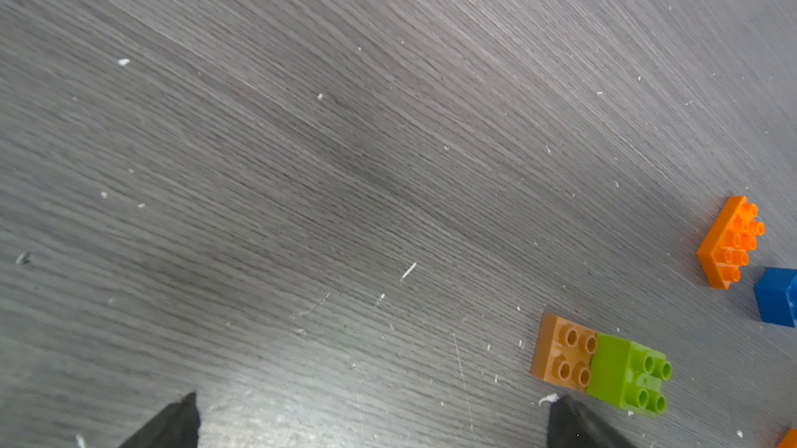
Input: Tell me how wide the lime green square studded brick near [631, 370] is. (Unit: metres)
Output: 0.037 m
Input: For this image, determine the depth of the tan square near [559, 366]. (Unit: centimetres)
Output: 19.4 cm
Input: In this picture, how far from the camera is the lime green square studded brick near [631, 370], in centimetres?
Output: 19.4 cm
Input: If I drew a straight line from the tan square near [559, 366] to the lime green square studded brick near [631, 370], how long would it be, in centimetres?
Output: 3.7 cm
